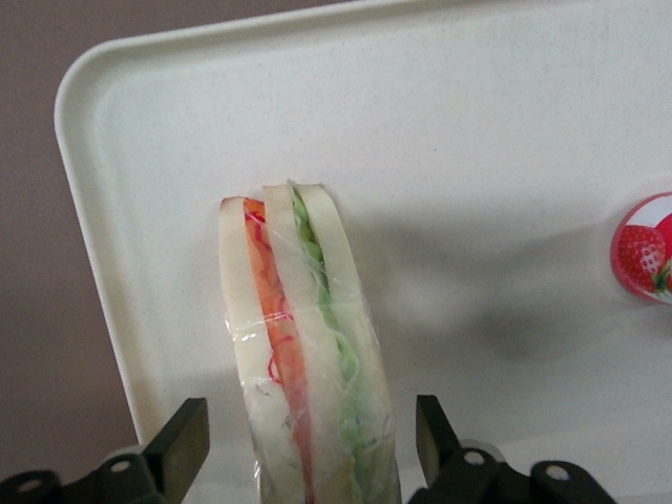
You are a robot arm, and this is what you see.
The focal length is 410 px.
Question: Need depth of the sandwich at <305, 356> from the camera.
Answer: 13 cm

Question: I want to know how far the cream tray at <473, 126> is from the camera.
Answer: 17 cm

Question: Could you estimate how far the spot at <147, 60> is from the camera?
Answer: 17 cm

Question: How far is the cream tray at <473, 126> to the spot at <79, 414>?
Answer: 24 cm

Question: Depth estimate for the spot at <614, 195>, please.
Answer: 18 cm

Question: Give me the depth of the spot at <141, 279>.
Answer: 19 cm

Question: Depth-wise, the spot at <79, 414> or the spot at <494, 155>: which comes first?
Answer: the spot at <494, 155>

